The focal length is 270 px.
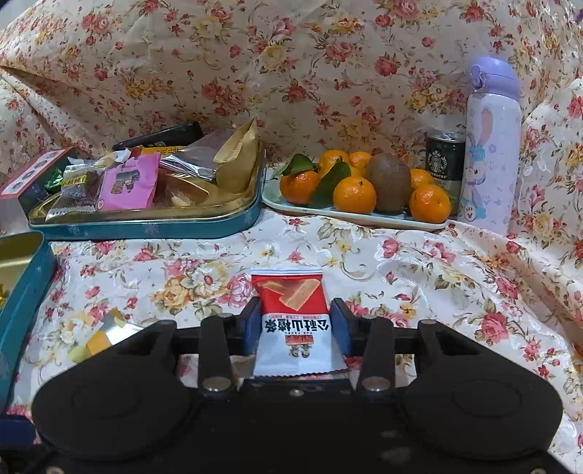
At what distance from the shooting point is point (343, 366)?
11.7cm

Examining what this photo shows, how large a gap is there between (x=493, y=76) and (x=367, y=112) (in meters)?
0.162

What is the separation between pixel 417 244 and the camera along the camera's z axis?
21.1 centimetres

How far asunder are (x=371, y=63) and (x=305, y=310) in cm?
27.2

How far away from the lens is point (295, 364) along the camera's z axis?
120 millimetres

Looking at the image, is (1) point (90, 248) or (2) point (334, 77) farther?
(2) point (334, 77)

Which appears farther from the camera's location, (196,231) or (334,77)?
(334,77)

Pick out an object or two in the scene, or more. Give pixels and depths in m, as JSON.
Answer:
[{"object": "lilac flask", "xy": [490, 146], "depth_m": 0.206}, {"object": "kiwi", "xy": [388, 183], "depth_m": 0.249}]

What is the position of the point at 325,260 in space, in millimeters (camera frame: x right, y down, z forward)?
(21, 17, 207)

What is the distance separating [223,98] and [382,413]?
36.0 centimetres

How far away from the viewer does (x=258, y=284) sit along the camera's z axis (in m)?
0.154

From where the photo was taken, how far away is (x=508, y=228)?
244 millimetres

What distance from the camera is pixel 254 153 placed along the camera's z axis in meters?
0.275

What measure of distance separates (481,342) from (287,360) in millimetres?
130

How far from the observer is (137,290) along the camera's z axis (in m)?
0.175

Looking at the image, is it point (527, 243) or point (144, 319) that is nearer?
point (144, 319)

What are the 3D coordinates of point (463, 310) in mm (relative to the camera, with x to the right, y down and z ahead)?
(116, 51, 162)

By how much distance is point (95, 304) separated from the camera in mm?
159
